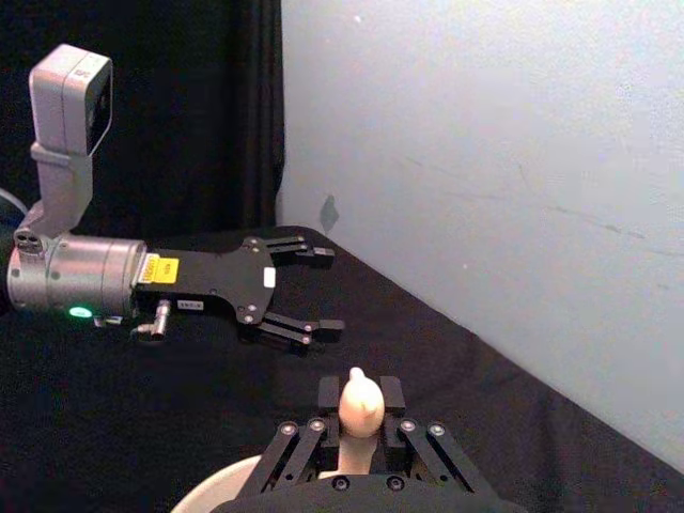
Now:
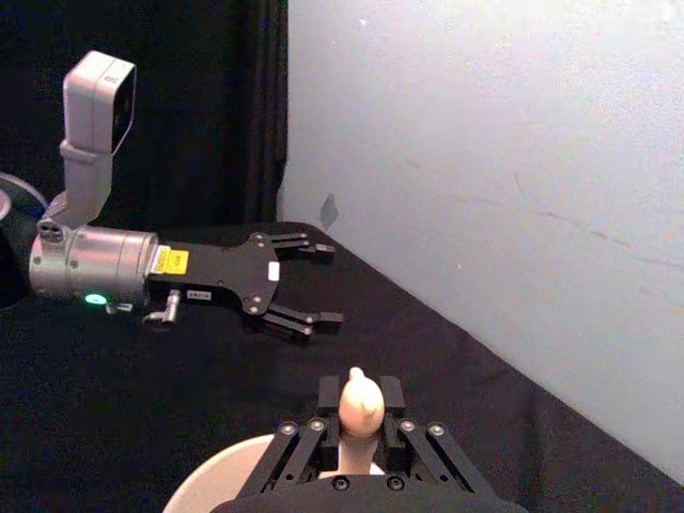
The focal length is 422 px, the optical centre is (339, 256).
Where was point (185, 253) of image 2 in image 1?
[175, 261]
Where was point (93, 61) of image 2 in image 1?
[63, 54]
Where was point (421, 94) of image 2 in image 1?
[420, 89]
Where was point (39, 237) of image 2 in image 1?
[16, 248]
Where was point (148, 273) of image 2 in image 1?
[135, 283]
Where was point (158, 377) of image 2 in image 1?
[153, 391]
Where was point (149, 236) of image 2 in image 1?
[135, 244]
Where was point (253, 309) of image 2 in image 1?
[248, 318]
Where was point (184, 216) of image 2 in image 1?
[181, 222]
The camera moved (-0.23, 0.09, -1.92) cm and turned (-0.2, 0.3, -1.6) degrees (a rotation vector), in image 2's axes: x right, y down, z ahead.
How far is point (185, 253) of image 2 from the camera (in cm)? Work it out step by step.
Match in image 1: (175, 261)
Lens distortion: small
Without the rotation = (175, 261) rotated by (0.2, -0.3, 1.6) degrees = (172, 255)
Parallax in x = 172 - 185 = -13 px
Pixels from centre = 172 - 339 = -167 px
Depth = (focal length * move right - pixels from centre * move ahead) / parallax = (422 * (-0.23) - (-167) * (-1.92)) / (-13) = (-97.06 - 320.64) / (-13) = -417.7 / (-13) = 32.1 cm
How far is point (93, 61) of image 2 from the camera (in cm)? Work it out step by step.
Match in image 1: (63, 54)
Lens distortion: small
Without the rotation = (63, 54) rotated by (0.2, -0.3, 1.6) degrees = (65, 44)
Parallax in x = 65 - 93 = -28 px
Pixels from centre = 65 - 339 = -274 px
Depth = (focal length * move right - pixels from centre * move ahead) / parallax = (422 * (-0.23) - (-274) * (-1.92)) / (-28) = (-97.06 - 526.08) / (-28) = -623.14 / (-28) = 22.3 cm
